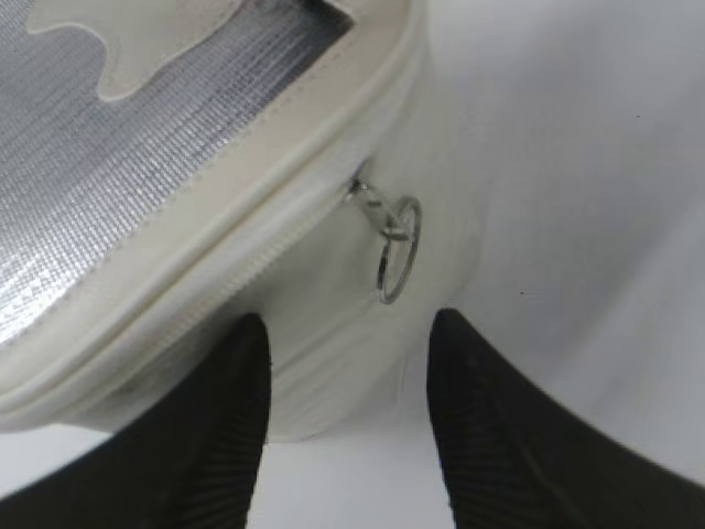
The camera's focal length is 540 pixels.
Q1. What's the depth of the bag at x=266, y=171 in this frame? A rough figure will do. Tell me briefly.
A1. That's 4 inches.

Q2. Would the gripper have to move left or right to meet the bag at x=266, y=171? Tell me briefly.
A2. The answer is left.

